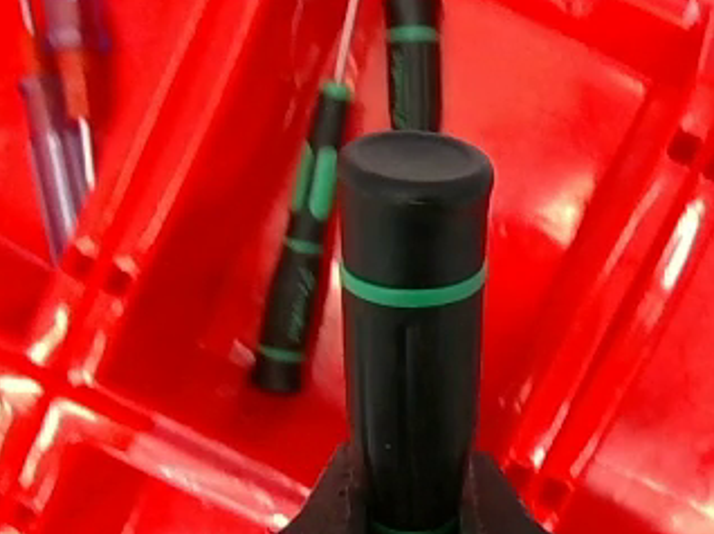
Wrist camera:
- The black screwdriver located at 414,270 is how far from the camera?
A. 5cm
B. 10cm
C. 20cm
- B
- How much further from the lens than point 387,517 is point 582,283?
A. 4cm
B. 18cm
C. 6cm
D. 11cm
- D
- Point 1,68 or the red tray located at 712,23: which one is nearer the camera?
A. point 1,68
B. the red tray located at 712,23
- B
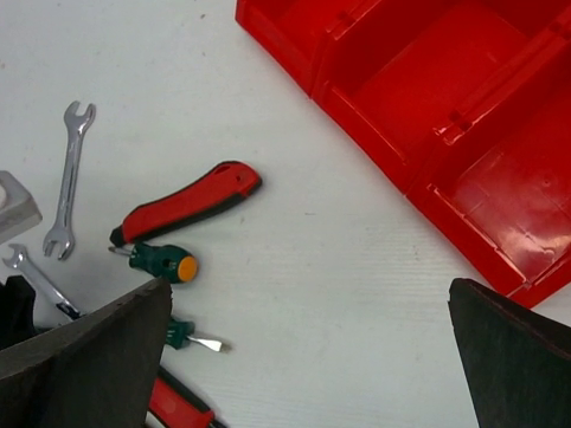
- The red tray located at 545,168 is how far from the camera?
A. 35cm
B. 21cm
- A
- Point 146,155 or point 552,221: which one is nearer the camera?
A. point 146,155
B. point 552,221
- B
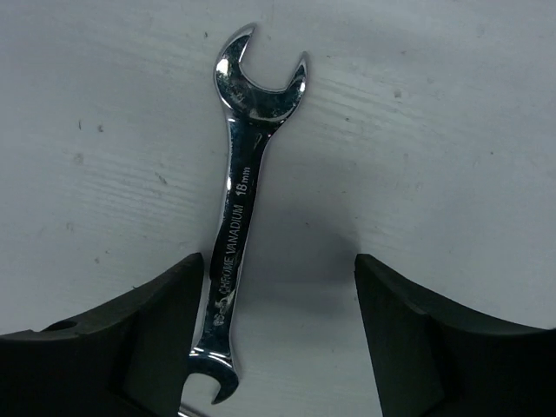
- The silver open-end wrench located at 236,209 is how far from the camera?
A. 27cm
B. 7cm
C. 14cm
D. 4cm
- C
